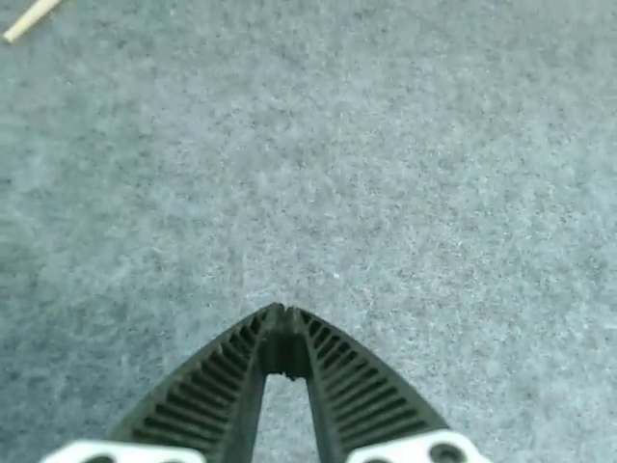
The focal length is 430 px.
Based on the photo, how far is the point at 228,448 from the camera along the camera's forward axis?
0.080 metres

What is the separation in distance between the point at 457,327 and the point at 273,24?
0.178m

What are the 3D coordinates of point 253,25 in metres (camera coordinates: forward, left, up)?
(0.227, 0.035, 0.107)

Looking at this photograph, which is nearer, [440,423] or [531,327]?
[440,423]

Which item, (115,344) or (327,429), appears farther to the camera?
(115,344)

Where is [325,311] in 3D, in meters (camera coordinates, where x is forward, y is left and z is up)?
(0.178, -0.002, -0.032)

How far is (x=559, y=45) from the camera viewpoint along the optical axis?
291 millimetres

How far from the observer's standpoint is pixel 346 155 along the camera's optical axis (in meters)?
0.210

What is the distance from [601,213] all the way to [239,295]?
7.93 inches

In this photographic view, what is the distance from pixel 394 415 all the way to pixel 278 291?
96mm

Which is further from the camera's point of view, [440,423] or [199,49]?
[199,49]

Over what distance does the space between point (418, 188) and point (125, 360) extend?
0.147 meters

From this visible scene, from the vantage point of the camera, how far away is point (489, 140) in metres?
0.239

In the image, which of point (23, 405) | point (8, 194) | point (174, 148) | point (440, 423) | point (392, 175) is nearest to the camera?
point (440, 423)

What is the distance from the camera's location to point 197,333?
6.37 inches

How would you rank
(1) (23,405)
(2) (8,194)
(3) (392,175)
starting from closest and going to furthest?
(1) (23,405), (2) (8,194), (3) (392,175)

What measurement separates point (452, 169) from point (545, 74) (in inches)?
4.35

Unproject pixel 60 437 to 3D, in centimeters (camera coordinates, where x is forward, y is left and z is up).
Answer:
(13.9, 8.3, -6.6)

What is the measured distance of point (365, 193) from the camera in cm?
20.5

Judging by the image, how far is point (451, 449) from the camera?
0.074m

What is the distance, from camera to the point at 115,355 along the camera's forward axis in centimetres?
15.2

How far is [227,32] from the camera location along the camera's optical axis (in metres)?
0.221

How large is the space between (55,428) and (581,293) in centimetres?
22.9
